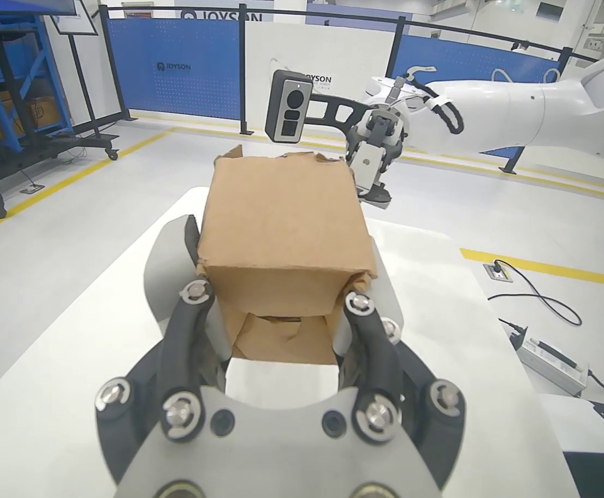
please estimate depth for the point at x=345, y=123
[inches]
11.9
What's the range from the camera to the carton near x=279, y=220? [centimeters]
10.7
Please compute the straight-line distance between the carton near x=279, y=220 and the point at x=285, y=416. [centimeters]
6.9
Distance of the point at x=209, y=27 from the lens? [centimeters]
221.9
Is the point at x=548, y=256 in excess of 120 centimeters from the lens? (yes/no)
Yes
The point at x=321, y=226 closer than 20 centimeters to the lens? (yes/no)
Yes
